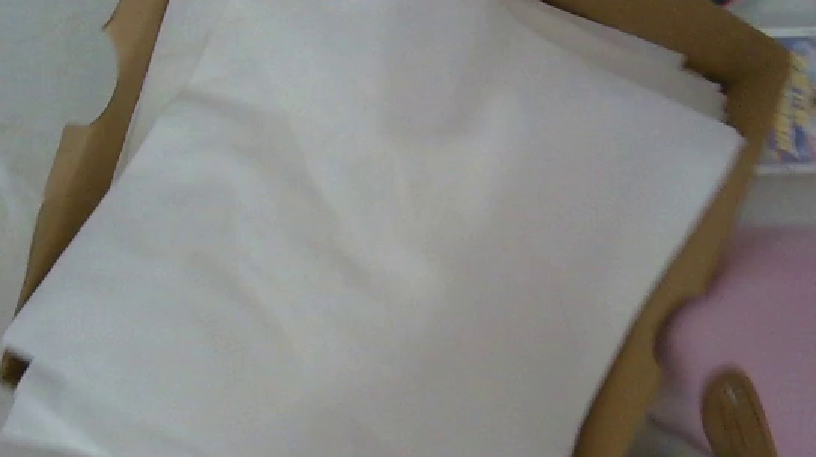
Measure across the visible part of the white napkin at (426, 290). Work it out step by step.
Real size ≈ 19.3 cm
Endpoints: (138, 153), (601, 374)
Size in the image = √((601 - 138)² + (374 - 153)²) = 513 px
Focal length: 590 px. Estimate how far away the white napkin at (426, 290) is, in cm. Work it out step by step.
Distance from the camera = focal length × real size / size in the image = 590 × 19.3 / 513 = 22.2 cm
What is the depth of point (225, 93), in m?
0.213
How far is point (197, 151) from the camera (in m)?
0.210
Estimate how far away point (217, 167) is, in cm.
21.1
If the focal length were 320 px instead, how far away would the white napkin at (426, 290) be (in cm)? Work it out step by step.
Distance from the camera = focal length × real size / size in the image = 320 × 19.3 / 513 = 12.0 cm
